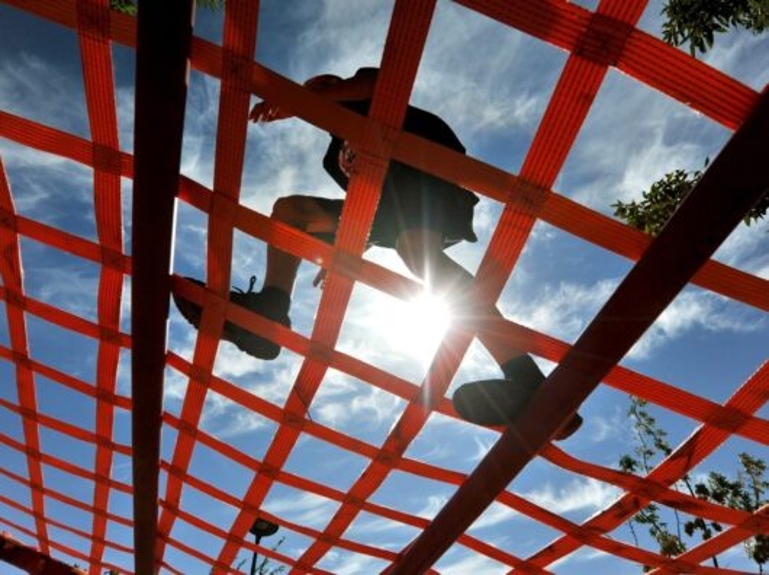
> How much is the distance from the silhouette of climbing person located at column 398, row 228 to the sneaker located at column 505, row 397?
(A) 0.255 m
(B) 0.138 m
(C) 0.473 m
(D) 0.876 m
(C) 0.473 m
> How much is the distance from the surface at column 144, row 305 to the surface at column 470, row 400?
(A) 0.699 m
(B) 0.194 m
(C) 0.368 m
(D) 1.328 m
(A) 0.699 m
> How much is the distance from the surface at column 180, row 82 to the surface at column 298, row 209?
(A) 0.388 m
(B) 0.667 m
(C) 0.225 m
(B) 0.667 m
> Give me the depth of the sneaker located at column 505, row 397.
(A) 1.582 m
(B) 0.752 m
(A) 1.582 m
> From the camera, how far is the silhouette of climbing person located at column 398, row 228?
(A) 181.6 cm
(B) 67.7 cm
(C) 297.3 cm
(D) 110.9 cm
(A) 181.6 cm
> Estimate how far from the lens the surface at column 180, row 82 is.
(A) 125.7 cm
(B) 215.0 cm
(A) 125.7 cm
